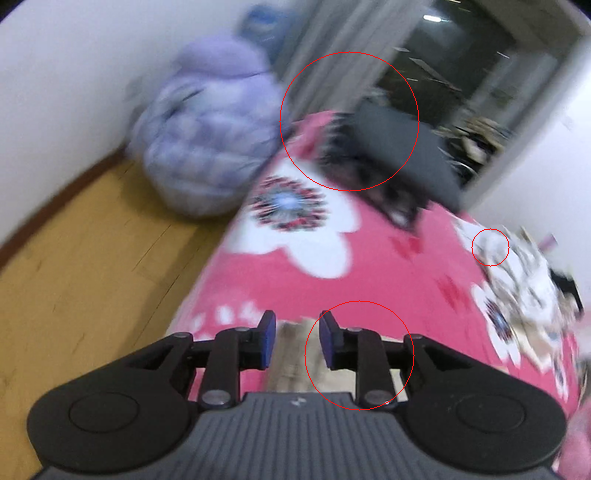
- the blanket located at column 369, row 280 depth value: 38 cm
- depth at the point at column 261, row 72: 72 cm
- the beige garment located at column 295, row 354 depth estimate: 23 cm
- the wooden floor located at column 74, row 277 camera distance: 60 cm
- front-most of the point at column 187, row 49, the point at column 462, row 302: the point at column 462, row 302
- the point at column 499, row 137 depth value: 160 cm
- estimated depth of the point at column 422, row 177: 46 cm
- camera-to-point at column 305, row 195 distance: 44 cm
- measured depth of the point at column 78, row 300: 58 cm
